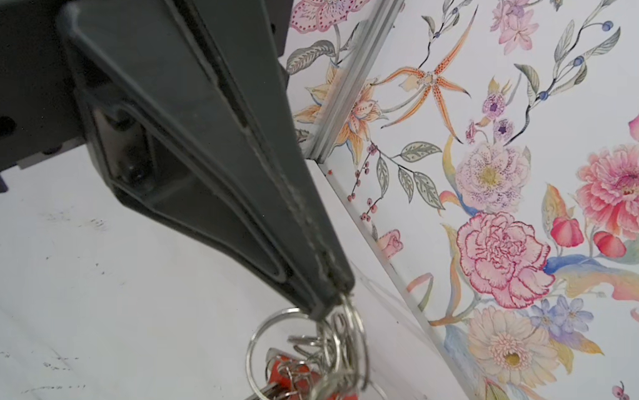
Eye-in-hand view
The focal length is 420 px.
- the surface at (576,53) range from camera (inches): 21.9
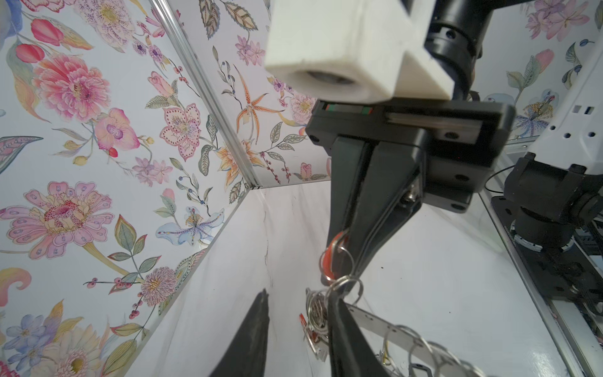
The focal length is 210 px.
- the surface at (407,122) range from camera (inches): 4.4
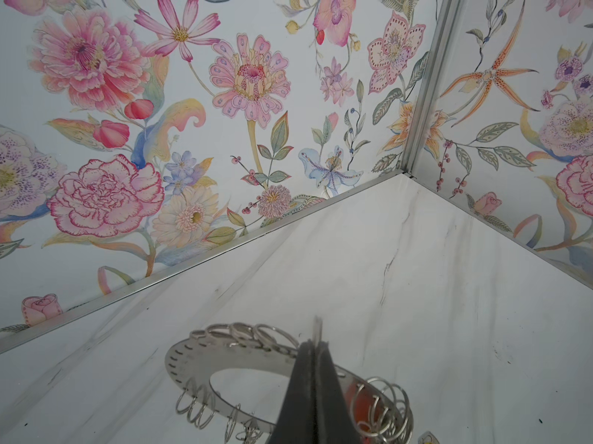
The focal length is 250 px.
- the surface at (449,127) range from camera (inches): 25.8
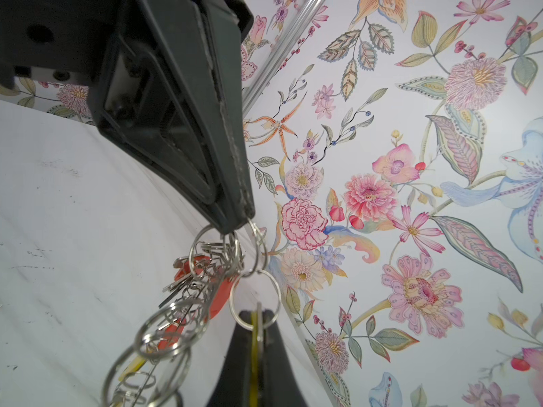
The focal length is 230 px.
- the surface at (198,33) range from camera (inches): 3.1
